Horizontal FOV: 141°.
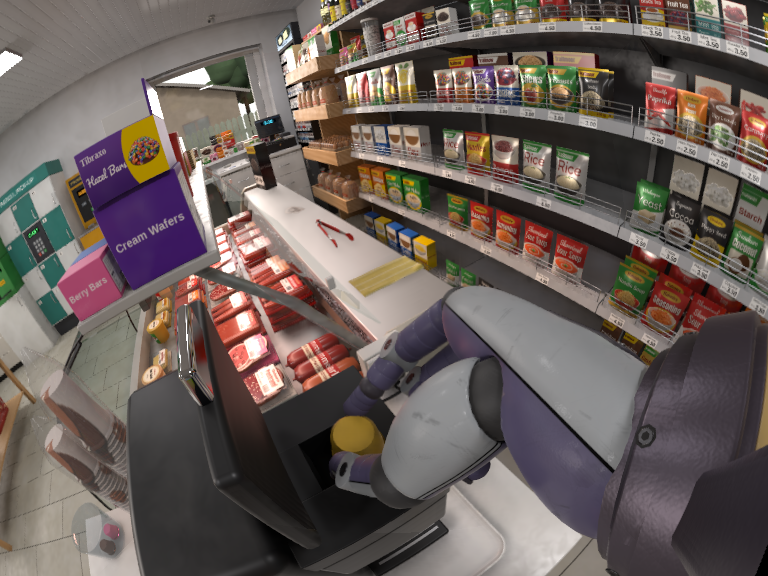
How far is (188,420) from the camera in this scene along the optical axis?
0.693 ft

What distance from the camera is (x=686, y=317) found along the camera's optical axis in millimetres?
714

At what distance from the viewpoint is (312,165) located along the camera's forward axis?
3344 millimetres

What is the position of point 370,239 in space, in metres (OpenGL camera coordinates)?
(-0.048, 0.173, -1.106)

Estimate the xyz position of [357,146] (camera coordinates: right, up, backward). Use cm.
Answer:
(-19.7, 104.9, -214.7)

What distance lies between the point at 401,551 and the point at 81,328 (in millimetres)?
563

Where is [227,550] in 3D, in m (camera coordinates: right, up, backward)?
(-0.096, -0.161, -0.126)

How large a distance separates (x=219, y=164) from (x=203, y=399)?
4.108 m

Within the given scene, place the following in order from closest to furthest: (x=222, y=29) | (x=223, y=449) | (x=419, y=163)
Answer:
(x=223, y=449), (x=419, y=163), (x=222, y=29)

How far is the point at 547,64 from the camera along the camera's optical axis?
854 millimetres

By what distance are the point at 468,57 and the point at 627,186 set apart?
92.9cm

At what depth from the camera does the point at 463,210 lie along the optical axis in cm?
155.5

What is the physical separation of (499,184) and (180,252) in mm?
1214

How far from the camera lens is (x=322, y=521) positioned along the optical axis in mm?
160

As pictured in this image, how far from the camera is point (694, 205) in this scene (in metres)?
0.577

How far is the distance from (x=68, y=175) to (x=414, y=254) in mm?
4130

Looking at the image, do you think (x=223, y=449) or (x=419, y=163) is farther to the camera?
(x=419, y=163)

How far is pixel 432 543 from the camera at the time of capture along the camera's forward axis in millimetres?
333

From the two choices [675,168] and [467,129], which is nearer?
[675,168]

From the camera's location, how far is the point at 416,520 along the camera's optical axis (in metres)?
0.190

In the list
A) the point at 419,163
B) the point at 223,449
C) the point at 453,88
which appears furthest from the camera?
the point at 419,163

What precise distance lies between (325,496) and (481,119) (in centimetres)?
191.0
